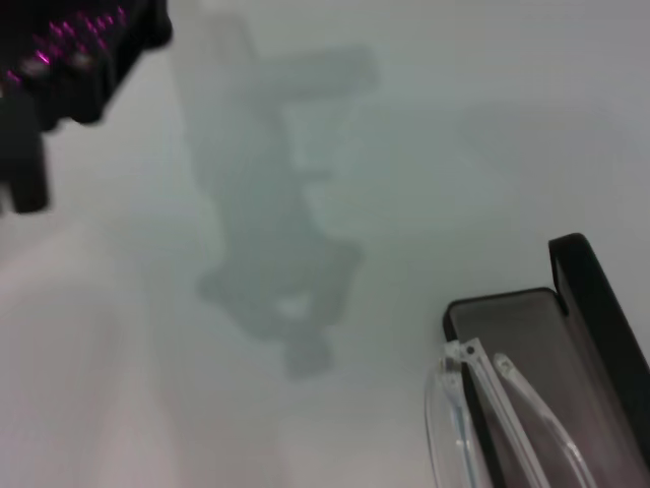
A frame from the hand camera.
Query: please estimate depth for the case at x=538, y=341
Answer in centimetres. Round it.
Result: That's 34 cm.
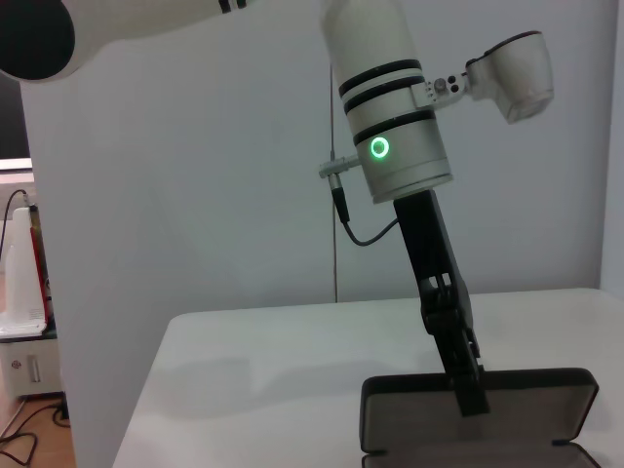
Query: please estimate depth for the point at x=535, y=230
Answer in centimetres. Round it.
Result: That's 85 cm.
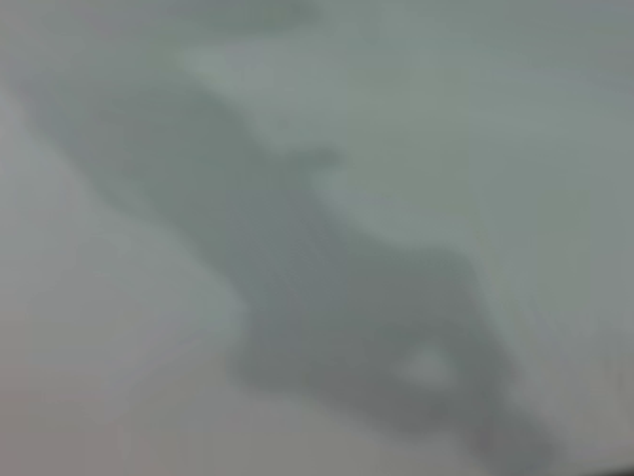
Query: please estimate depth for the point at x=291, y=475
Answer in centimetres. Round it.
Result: That's 31 cm.
